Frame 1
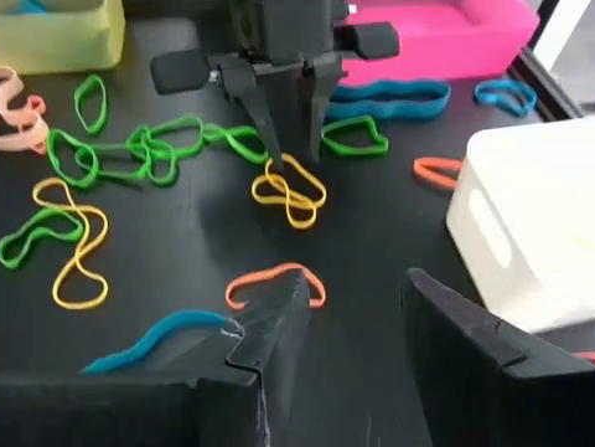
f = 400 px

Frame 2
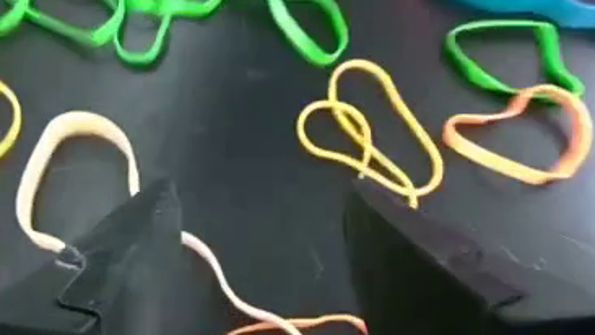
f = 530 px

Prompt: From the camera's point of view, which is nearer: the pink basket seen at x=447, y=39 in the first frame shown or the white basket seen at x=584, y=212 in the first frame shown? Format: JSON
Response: {"answer": "white basket"}

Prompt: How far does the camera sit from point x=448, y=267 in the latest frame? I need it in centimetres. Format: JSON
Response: {"answer_cm": 7.4}

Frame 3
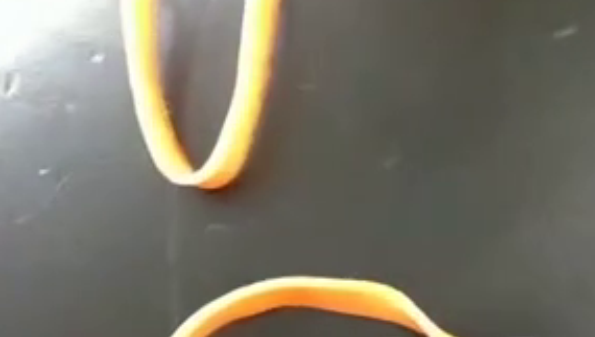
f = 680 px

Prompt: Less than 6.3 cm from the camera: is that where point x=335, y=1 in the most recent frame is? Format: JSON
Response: {"answer": false}

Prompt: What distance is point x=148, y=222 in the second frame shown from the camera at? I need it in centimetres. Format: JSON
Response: {"answer_cm": 8.0}

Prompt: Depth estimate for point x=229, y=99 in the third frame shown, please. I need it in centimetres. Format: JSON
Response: {"answer_cm": 12.4}

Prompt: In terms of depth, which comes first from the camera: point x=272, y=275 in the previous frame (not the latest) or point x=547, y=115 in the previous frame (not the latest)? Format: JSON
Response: {"answer": "point x=272, y=275 in the previous frame (not the latest)"}

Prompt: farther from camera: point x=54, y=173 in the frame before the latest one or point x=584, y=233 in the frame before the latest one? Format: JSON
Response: {"answer": "point x=584, y=233 in the frame before the latest one"}

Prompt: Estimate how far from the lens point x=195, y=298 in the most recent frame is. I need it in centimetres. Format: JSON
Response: {"answer_cm": 11.7}

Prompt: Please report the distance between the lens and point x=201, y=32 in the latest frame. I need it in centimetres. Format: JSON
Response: {"answer_cm": 12.9}

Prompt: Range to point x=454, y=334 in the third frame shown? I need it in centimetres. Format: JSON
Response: {"answer_cm": 10.3}

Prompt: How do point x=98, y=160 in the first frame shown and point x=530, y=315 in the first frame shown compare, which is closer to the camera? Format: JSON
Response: {"answer": "point x=530, y=315 in the first frame shown"}

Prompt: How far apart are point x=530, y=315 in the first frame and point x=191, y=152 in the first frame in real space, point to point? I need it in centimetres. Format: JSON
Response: {"answer_cm": 31.4}

